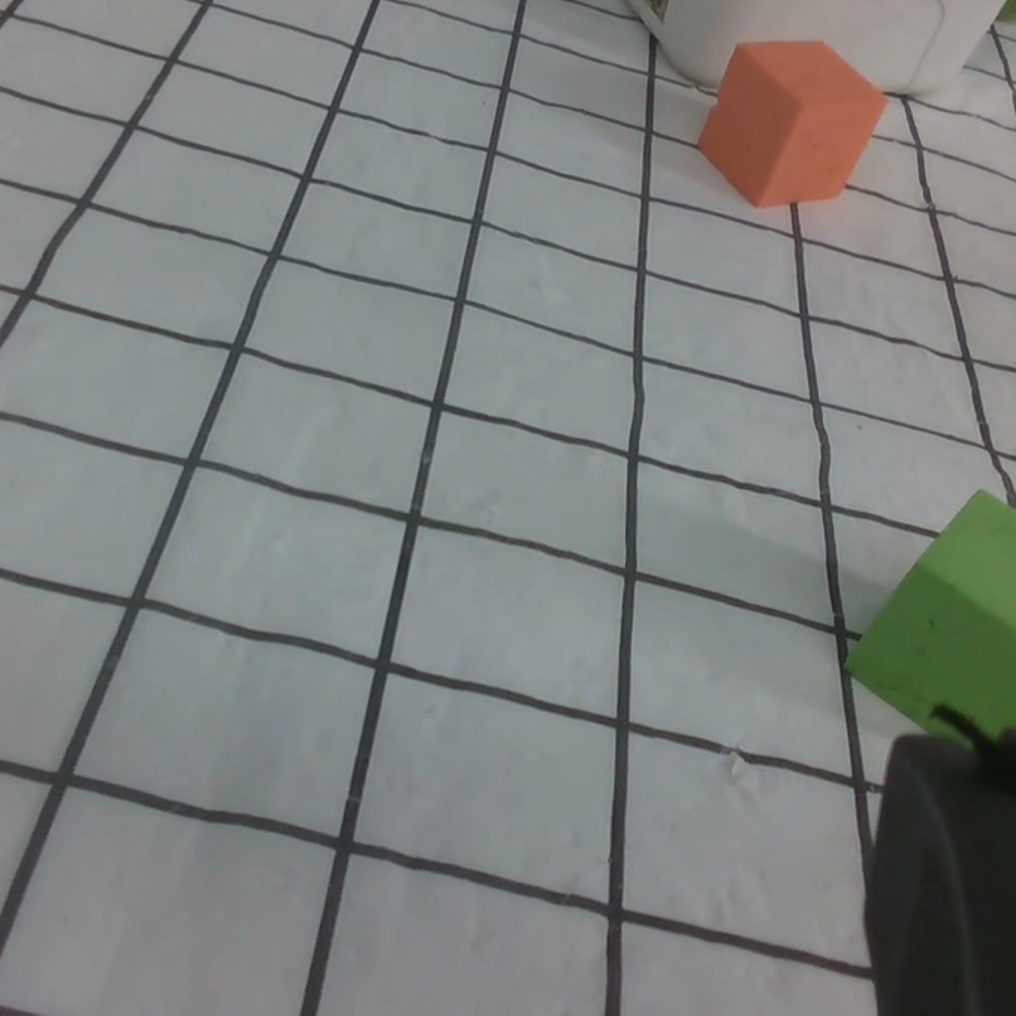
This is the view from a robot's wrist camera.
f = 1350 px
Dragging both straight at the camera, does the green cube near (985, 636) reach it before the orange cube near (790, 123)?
yes
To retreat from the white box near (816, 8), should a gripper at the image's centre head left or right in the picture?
left
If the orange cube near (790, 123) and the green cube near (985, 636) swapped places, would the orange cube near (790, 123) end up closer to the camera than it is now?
yes
